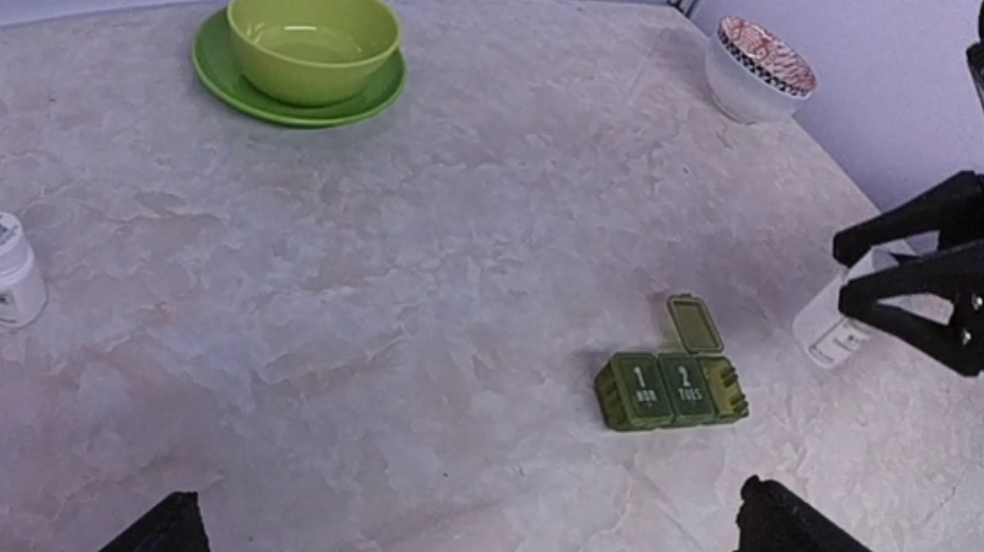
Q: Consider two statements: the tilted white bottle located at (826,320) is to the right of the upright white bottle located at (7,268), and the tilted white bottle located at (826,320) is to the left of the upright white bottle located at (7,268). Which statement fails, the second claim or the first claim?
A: The second claim
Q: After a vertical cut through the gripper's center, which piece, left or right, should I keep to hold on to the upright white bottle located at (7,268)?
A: Left
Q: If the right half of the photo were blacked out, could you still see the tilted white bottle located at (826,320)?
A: No
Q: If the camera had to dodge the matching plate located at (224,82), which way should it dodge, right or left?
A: Right
